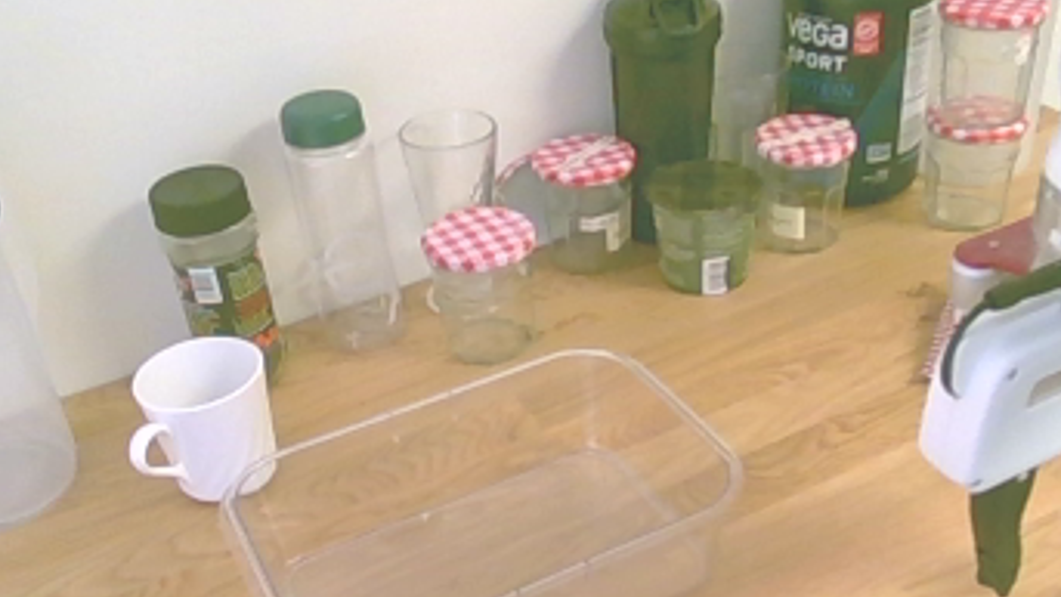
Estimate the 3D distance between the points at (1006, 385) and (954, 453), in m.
0.039
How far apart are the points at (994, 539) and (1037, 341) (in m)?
0.131
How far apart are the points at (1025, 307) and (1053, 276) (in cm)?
1.7
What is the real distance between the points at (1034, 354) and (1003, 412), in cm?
2.9
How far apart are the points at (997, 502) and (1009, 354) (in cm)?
10.5
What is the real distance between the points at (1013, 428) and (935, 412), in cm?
3.3
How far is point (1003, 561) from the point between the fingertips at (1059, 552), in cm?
5.8
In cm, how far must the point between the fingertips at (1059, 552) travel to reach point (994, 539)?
6.4
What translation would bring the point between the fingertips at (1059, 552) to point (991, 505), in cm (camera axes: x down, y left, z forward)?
-2.9, 5.4, -5.3
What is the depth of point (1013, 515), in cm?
58.1
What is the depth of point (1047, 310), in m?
0.521
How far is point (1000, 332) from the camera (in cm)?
51.1
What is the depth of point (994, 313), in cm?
51.1
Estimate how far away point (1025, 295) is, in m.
0.510
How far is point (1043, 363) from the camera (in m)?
0.518
